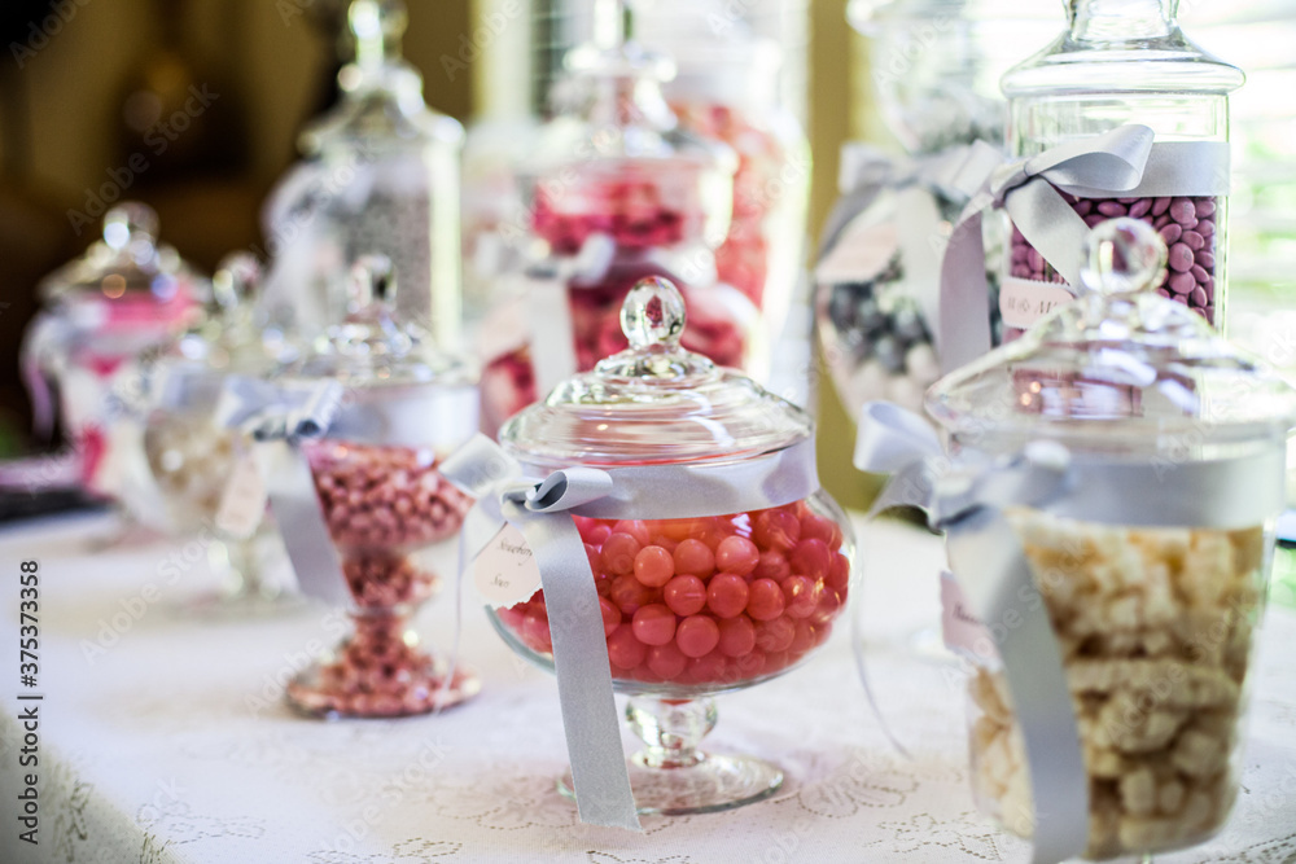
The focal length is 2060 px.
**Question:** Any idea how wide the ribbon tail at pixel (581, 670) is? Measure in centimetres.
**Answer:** 2.4 cm.

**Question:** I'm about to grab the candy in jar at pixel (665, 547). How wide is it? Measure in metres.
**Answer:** 0.175 m.

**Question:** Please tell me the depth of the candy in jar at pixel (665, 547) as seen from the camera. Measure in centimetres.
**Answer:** 94.2 cm.

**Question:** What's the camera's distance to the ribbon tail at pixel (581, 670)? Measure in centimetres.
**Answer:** 93.8 cm.

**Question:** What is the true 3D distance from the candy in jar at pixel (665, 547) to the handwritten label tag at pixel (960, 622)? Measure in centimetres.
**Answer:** 14.2 cm.

